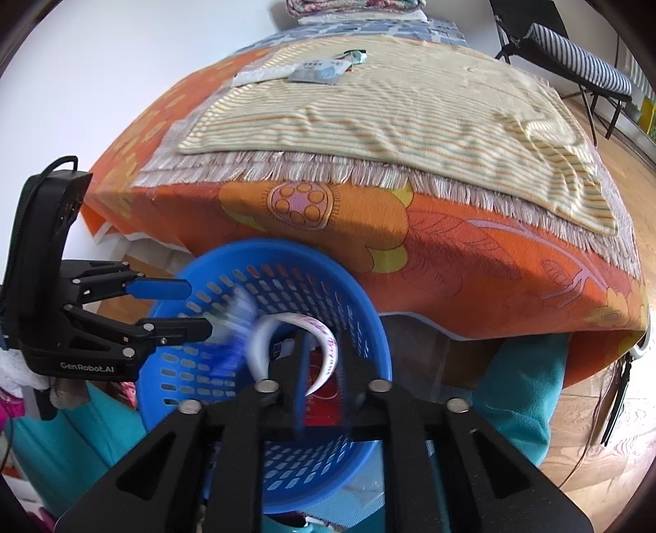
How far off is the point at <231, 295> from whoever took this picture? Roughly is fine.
~29 cm.
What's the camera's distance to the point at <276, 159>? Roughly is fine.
~21 cm.
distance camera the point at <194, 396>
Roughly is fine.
~26 cm.
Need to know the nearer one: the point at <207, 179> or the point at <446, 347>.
The point at <207, 179>.
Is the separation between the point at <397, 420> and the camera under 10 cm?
Yes.
